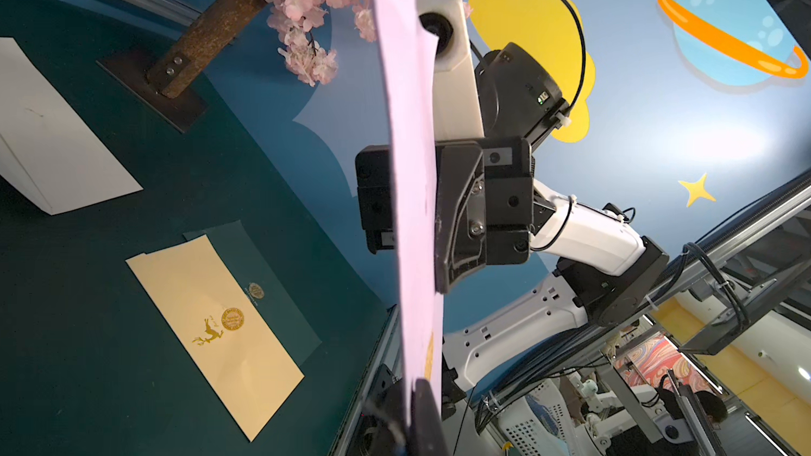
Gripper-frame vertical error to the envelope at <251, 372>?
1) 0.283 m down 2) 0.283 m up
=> 1) 0.283 m down
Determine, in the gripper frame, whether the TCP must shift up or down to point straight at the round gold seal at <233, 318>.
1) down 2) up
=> 1) down
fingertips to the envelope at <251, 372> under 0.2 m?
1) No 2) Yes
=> 1) No
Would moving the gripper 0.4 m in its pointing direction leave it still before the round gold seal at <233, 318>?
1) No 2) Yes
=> 1) No
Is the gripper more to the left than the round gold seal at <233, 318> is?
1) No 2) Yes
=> 1) No
